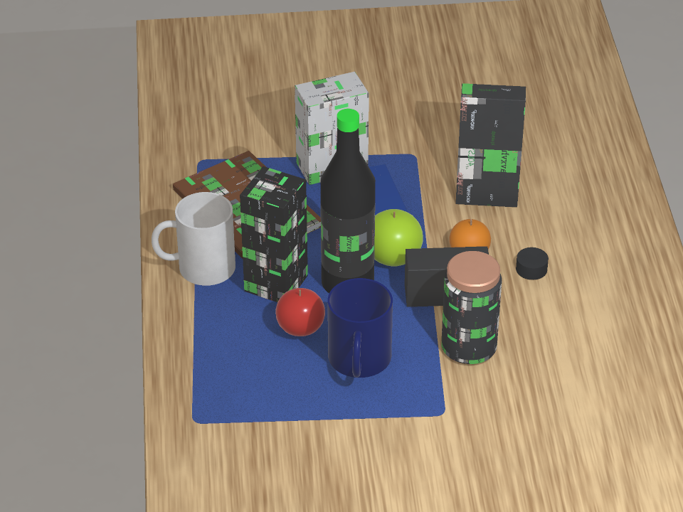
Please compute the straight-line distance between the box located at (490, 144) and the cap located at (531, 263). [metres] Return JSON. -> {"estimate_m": 0.19}
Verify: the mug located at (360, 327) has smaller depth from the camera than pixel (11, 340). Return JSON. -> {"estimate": true}
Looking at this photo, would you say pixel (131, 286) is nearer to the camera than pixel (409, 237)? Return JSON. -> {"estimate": false}
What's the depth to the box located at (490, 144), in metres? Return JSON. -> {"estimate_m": 2.83}
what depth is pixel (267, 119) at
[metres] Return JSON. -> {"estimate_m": 3.06}
